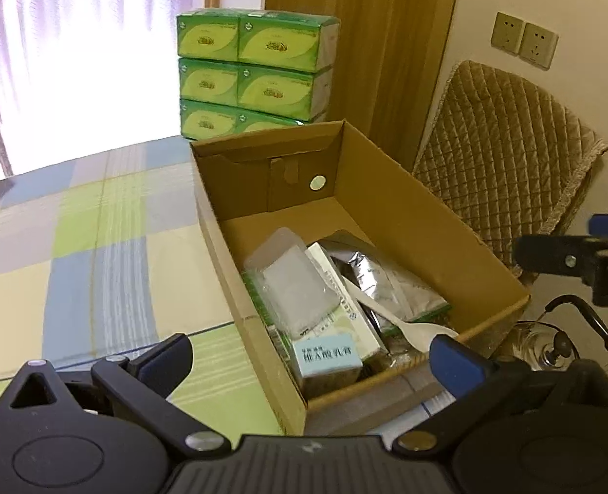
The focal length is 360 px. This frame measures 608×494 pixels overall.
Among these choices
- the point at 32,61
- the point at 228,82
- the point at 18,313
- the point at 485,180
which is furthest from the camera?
the point at 32,61

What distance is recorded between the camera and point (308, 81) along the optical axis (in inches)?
20.03

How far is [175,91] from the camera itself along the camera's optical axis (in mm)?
1357

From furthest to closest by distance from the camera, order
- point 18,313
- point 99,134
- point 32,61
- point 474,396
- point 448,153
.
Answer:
point 99,134, point 32,61, point 448,153, point 18,313, point 474,396

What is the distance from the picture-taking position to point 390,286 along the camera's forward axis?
0.354 m

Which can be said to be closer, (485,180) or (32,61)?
(485,180)

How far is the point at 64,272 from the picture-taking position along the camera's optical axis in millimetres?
400

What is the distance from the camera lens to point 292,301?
1.063ft

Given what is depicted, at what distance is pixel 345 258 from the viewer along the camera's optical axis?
37.7 cm

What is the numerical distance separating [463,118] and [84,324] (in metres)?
0.842

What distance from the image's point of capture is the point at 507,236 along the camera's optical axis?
70.4 cm

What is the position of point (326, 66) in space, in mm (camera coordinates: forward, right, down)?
(534, 35, -290)

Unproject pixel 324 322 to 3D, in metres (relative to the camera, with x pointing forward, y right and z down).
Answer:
(0.307, 0.017, 0.065)

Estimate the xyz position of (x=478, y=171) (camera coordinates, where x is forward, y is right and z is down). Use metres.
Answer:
(0.753, 0.400, -0.174)

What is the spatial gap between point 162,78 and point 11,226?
1.079m

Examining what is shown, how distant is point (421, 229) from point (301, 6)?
51.8cm

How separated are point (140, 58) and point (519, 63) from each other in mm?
1311

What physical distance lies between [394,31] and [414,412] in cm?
78.3

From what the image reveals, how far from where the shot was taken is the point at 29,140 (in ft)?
3.751

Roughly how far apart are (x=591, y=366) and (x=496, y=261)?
0.774ft

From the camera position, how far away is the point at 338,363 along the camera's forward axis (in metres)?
0.212

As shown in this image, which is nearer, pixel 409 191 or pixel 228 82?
pixel 409 191
